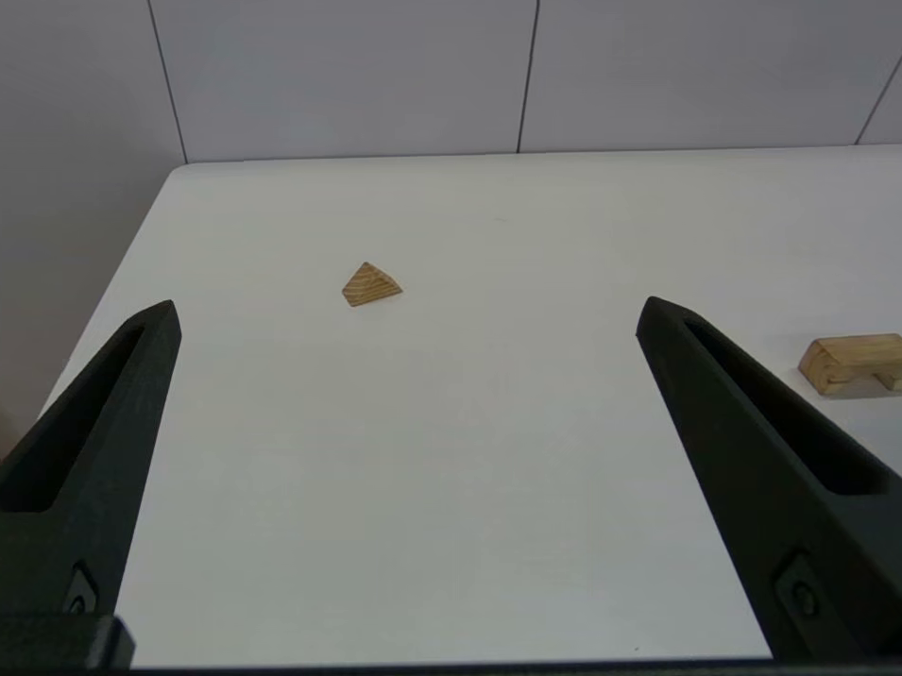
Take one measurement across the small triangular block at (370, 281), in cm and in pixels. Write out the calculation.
Physical size ≈ 4.1 cm
Edge pixels: (343, 289), (388, 276)
Size in the image = √((388 - 343)² + (289 - 276)²) = 47 px
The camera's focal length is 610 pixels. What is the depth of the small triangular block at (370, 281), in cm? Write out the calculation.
Distance from the camera = focal length · physical size / size in the image = 610 · 4.1 / 47 = 53.2 cm
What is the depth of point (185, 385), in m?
0.447
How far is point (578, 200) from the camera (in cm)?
64.3
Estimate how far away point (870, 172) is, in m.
0.683
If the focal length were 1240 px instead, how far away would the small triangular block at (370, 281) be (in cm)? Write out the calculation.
Distance from the camera = focal length · physical size / size in the image = 1240 · 4.1 / 47 = 108.2 cm
